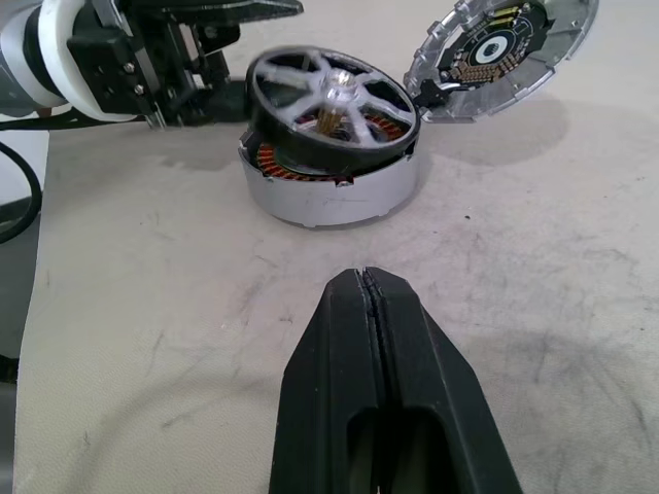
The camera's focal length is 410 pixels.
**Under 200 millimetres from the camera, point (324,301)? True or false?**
true

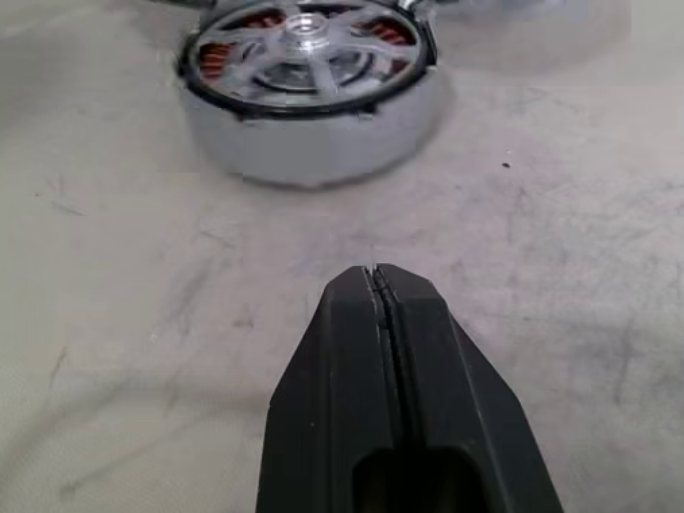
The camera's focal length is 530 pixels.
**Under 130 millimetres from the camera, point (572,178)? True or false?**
false

